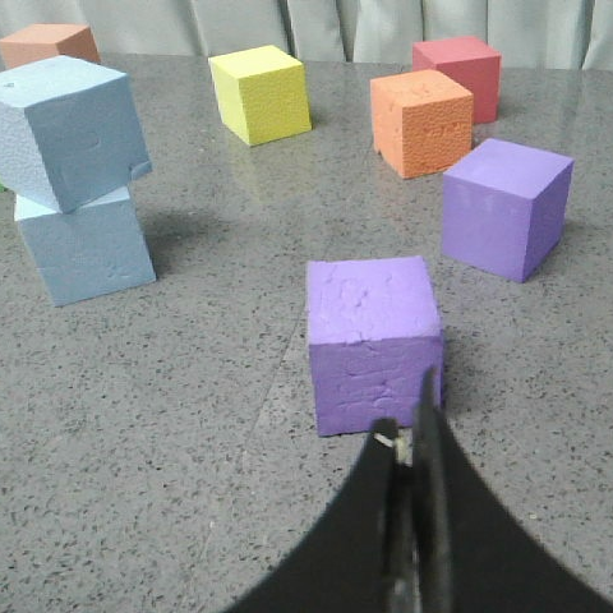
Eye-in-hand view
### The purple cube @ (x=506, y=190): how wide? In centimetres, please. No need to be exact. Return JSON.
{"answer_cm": 8}

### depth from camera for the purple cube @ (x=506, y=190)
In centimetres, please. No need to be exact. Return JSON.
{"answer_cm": 36}

